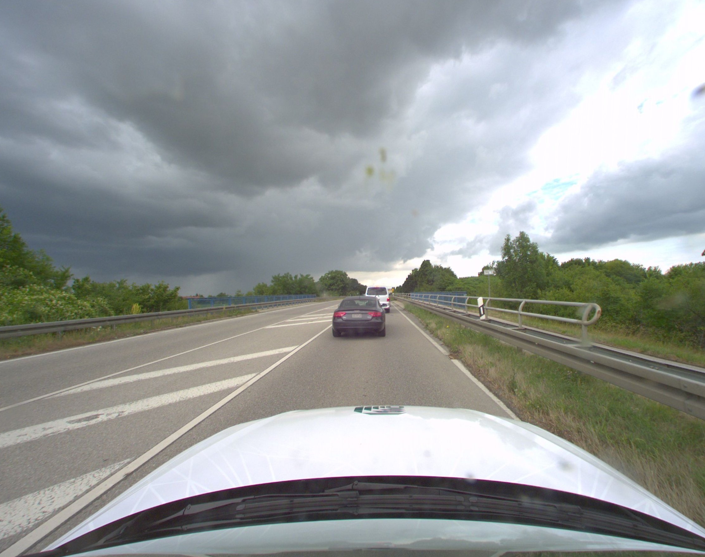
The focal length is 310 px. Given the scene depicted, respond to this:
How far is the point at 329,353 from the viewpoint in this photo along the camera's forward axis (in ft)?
25.1

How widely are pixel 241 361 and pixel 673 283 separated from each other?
1147 cm

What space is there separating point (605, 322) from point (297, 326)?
12373mm

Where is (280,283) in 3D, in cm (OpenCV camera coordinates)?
(-1162, 77, 5084)

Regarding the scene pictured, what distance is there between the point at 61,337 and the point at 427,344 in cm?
1135

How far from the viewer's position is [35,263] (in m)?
16.0

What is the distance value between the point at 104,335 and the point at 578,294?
17.4 meters

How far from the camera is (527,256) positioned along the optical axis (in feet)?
54.1

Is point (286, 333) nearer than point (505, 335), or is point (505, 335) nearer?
point (505, 335)

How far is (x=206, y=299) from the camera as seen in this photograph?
20.5 m

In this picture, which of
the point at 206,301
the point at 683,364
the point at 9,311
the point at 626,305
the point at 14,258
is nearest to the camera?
the point at 683,364

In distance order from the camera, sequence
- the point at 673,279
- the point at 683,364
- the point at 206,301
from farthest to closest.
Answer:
the point at 206,301 → the point at 673,279 → the point at 683,364

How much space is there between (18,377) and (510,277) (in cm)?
1905

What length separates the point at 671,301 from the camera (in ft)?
25.0

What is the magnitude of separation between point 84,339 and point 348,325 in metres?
8.54

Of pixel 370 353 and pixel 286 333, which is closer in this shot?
pixel 370 353

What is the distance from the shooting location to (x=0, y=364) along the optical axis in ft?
24.6

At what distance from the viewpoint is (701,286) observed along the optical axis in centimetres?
688

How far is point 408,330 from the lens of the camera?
39.4 feet

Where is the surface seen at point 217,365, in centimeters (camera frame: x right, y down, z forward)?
(-286, 185, 674)

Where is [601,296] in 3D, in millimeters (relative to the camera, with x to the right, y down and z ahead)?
(8708, 631, 10036)

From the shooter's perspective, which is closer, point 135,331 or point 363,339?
point 363,339

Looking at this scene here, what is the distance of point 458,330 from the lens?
8.77 metres
